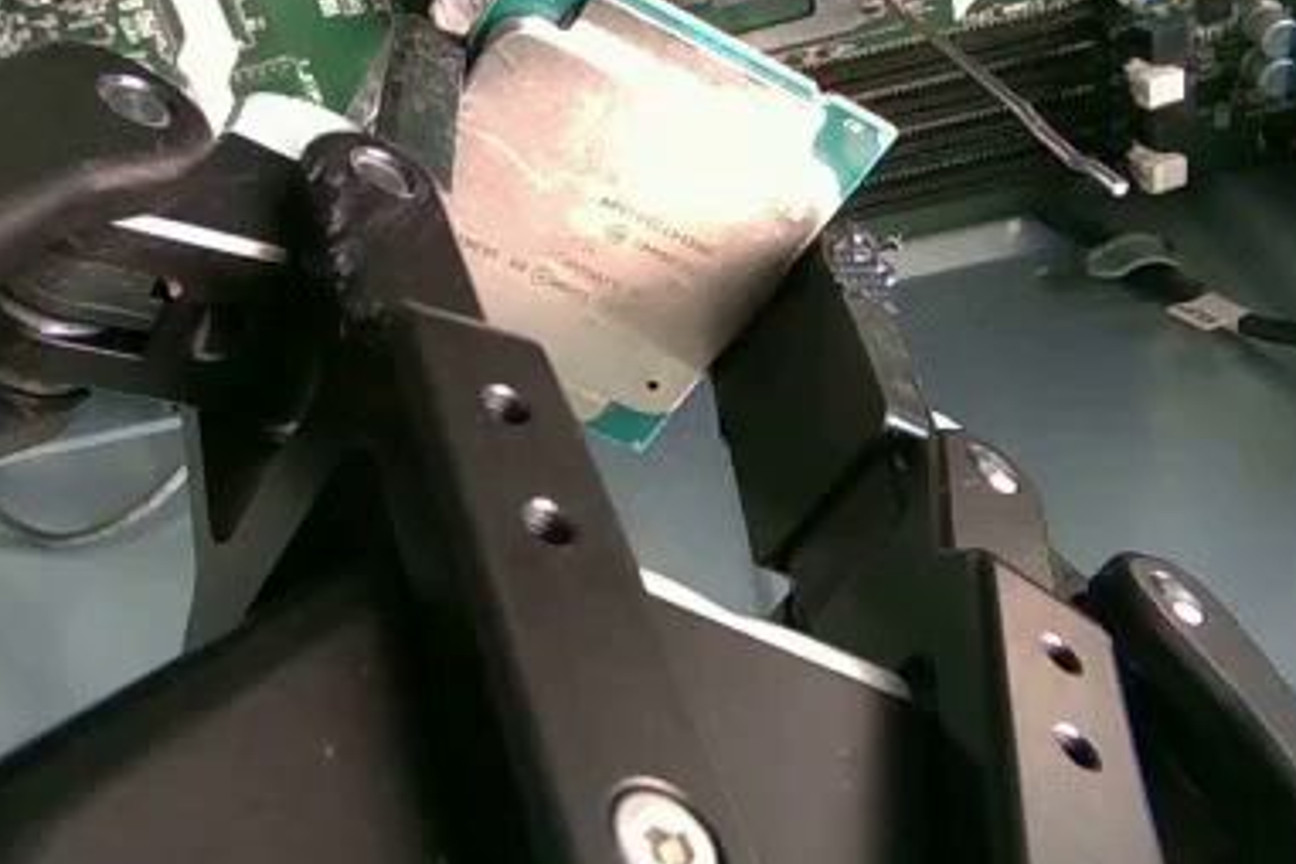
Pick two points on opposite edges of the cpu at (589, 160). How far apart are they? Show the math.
True size ≈ 4.1 cm
Opposite edges: (468, 69), (767, 294)
Apparent size = √((767 − 468)² + (294 − 69)²) = 374 px
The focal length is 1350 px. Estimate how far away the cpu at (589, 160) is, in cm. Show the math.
Depth = focal length × true size / apparent size = 1350 × 4.1 / 374 = 14.8 cm
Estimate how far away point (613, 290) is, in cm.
14.9
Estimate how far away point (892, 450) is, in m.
0.12
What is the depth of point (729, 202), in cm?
14.3
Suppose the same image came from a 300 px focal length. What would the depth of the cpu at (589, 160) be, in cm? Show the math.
Depth = focal length × true size / apparent size = 300 × 4.1 / 374 = 3.3 cm
